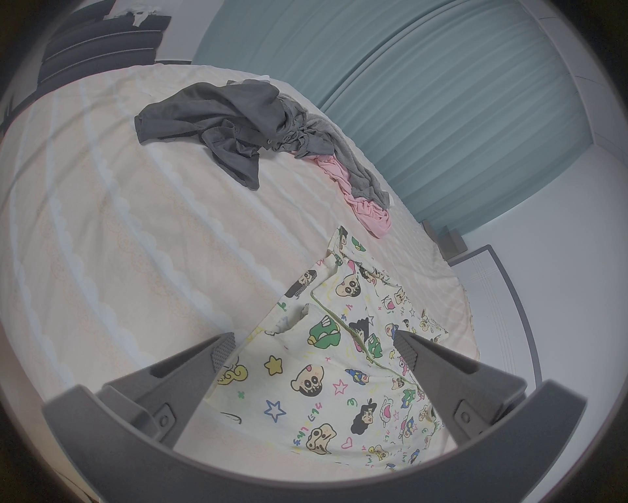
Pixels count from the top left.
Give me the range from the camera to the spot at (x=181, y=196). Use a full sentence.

The estimated depth of the spot at (x=181, y=196) from the camera is 17.4 cm.

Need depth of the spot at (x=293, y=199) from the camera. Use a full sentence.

The range from the camera to the spot at (x=293, y=199) is 31.3 cm.

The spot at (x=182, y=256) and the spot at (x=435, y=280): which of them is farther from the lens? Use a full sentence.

Of the spot at (x=182, y=256) and the spot at (x=435, y=280), the one sitting further away is the spot at (x=435, y=280).

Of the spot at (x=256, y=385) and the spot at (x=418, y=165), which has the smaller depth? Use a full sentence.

For the spot at (x=256, y=385) versus the spot at (x=418, y=165), closer to the camera is the spot at (x=256, y=385).

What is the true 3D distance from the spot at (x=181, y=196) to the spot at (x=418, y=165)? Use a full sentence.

The distance from the spot at (x=181, y=196) to the spot at (x=418, y=165) is 152.4 cm.

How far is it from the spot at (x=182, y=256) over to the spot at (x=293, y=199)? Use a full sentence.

As the crow flies, the spot at (x=182, y=256) to the spot at (x=293, y=199) is 21.7 cm.

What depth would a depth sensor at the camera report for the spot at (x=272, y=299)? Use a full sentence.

The spot at (x=272, y=299) has a depth from the camera of 19.9 cm.

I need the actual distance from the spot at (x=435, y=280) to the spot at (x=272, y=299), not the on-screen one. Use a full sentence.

The spot at (x=435, y=280) and the spot at (x=272, y=299) are 80.6 cm apart.

